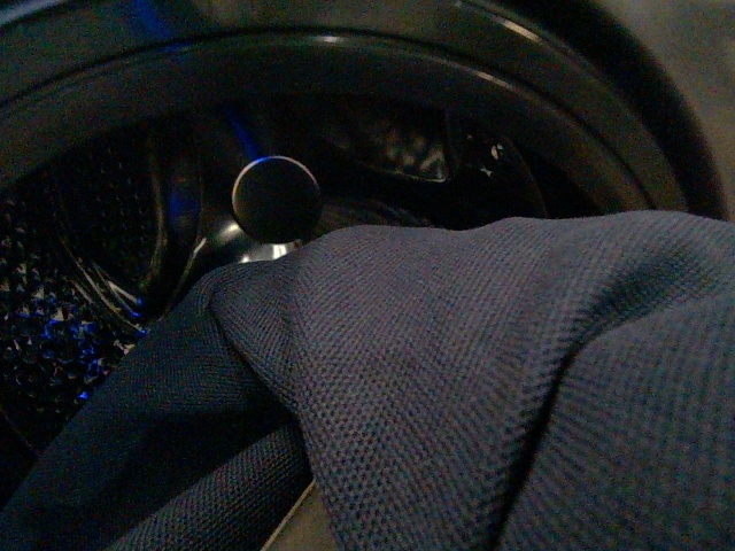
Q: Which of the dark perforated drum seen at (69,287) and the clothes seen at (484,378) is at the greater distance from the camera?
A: The dark perforated drum.
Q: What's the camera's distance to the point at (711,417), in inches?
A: About 2.1 in.
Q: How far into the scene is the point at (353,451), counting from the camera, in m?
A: About 0.058 m.
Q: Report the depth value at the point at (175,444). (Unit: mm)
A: About 96 mm.
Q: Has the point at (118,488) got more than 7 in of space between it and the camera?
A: No.
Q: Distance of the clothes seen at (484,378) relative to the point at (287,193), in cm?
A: About 55.3 cm.
